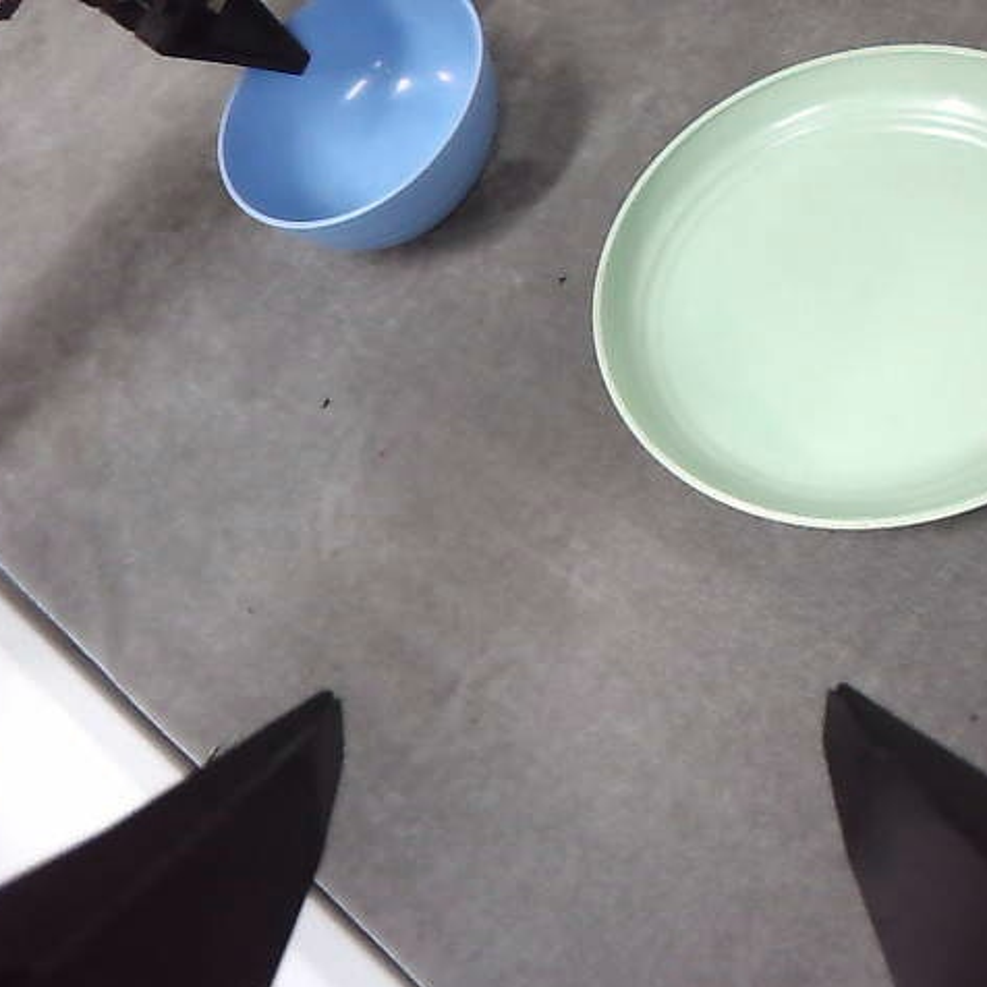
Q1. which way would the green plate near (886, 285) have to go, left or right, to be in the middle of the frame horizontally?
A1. Left

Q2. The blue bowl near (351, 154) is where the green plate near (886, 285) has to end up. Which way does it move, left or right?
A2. Left

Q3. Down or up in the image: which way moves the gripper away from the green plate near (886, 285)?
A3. Down

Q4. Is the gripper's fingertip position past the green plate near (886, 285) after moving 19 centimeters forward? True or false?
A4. False

